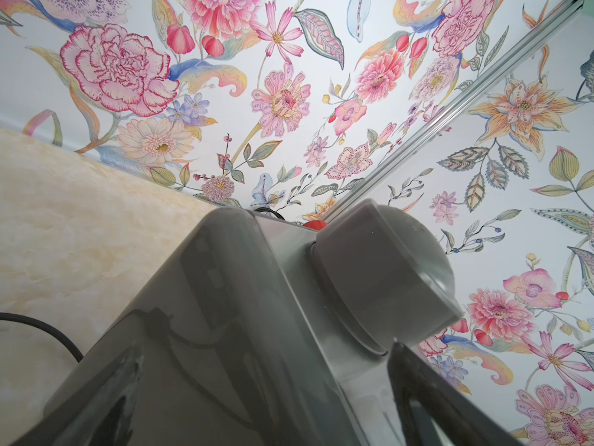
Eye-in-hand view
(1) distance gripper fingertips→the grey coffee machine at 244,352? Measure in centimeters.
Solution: The grey coffee machine at 244,352 is 1.3 cm away.
